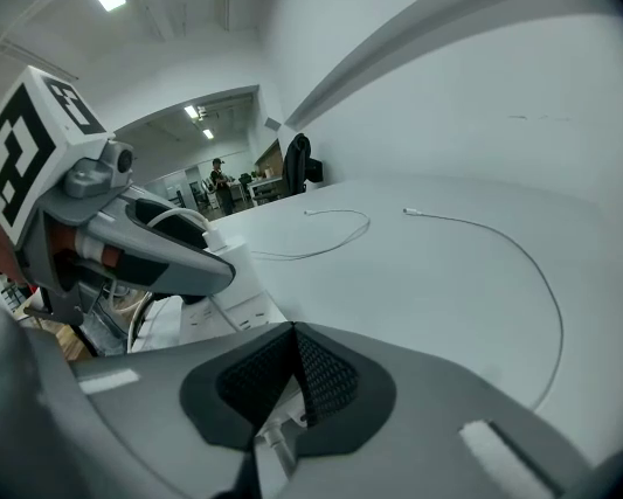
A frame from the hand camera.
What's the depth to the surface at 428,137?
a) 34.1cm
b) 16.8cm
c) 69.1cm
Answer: c
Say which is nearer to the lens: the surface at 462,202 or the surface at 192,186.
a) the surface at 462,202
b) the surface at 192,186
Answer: a
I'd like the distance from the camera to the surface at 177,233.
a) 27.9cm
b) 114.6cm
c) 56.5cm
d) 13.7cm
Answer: d
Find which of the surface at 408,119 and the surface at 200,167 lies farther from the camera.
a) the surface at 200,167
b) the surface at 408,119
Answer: a
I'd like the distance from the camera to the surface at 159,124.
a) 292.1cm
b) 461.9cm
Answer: a
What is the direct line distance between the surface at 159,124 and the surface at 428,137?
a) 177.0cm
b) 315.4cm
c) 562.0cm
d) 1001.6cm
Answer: c
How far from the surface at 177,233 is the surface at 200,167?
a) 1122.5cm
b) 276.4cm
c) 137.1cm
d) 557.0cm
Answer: d
